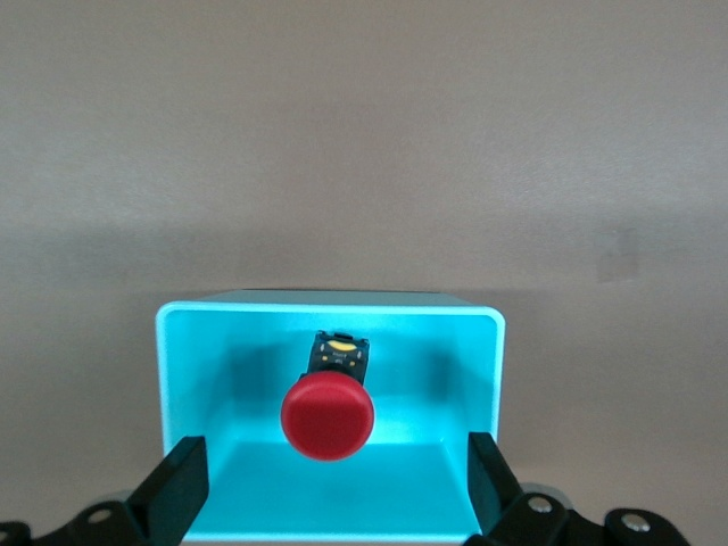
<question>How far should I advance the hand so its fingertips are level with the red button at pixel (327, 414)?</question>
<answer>About 1.1 centimetres, forward only.</answer>
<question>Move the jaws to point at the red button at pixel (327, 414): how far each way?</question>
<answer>The offset is 0.6 centimetres to the left and 0.7 centimetres up.</answer>
